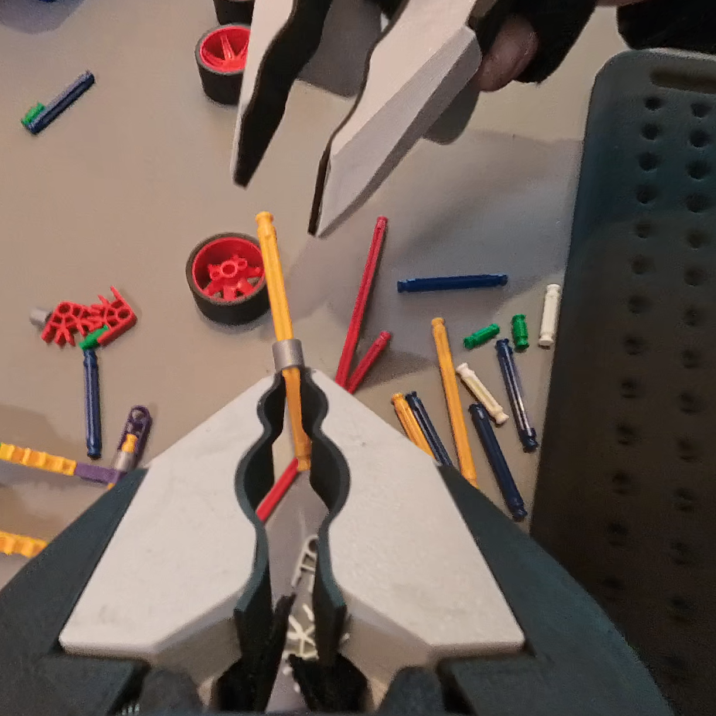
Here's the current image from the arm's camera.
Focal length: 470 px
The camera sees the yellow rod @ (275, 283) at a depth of 16 centimeters.
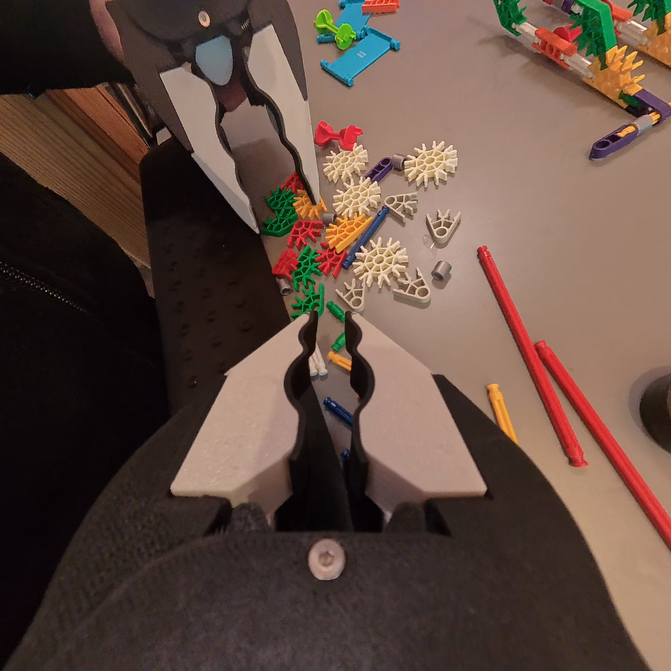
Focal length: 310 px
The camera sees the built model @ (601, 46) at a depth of 20 centimeters.
